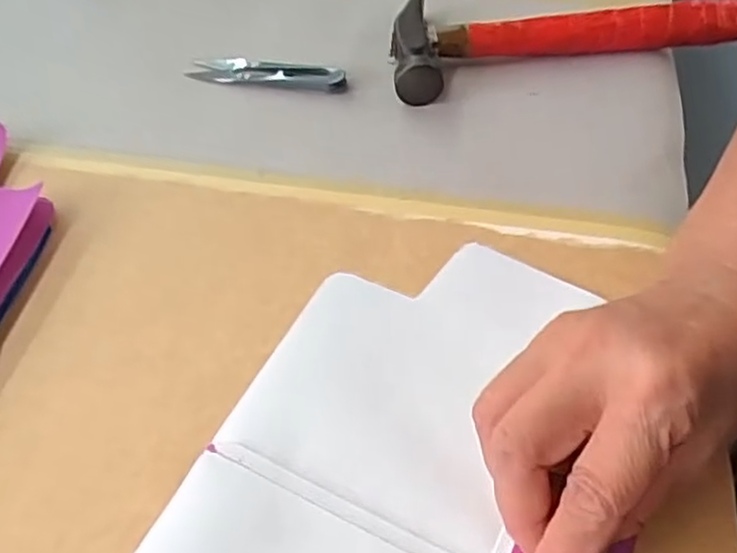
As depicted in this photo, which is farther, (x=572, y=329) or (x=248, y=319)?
(x=248, y=319)

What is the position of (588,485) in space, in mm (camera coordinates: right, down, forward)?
(72, 68, 229)

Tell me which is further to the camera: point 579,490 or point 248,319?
point 248,319

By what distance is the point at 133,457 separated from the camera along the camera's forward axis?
0.956 feet

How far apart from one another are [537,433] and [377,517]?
0.075 m

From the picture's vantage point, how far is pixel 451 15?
0.490 meters

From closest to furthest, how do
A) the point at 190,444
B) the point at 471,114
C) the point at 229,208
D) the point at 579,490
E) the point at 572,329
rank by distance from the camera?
the point at 579,490
the point at 572,329
the point at 190,444
the point at 229,208
the point at 471,114

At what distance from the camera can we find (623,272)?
0.331m

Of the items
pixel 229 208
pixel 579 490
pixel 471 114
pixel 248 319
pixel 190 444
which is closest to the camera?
pixel 579 490

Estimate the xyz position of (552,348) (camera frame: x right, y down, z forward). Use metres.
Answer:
(0.068, 0.026, 0.257)

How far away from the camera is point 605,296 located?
1.067 feet

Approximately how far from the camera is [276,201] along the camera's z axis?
14.77 inches

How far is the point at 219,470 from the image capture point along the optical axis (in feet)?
0.923

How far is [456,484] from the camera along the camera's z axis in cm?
27.7

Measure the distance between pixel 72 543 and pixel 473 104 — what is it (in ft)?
1.027

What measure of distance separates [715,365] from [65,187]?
331mm

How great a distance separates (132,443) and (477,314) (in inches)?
6.40

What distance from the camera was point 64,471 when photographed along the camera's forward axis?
0.948 feet

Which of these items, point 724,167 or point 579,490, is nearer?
point 579,490

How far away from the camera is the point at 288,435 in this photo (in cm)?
28.9

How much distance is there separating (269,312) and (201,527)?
10.5 cm

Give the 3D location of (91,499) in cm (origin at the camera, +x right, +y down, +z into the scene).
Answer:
(-11.1, 8.9, 28.0)
